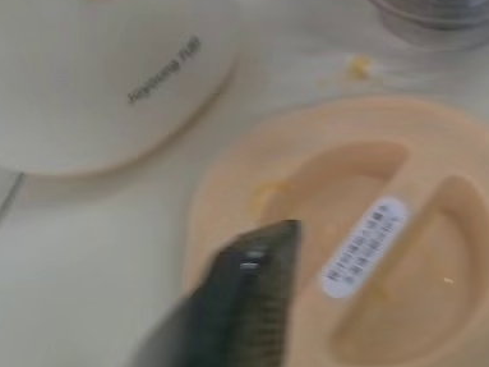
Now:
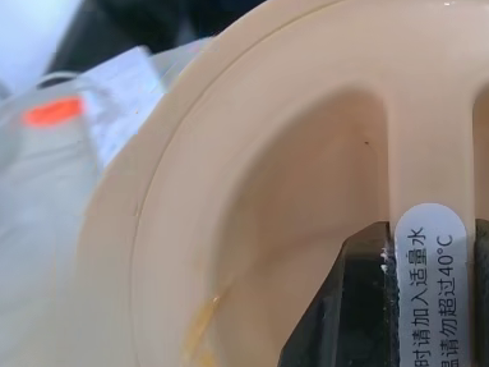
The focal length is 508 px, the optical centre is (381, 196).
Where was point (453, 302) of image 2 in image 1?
moved
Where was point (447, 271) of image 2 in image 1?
moved
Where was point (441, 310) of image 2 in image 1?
moved
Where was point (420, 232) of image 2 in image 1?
moved
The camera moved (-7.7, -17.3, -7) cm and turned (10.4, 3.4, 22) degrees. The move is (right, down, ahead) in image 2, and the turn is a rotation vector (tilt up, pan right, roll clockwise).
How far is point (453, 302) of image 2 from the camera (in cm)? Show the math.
In image 1: it moved, so can't triangulate
Depth ≈ 8.7 cm
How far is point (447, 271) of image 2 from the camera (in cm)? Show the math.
In image 1: it moved, so can't triangulate
Depth ≈ 8.7 cm
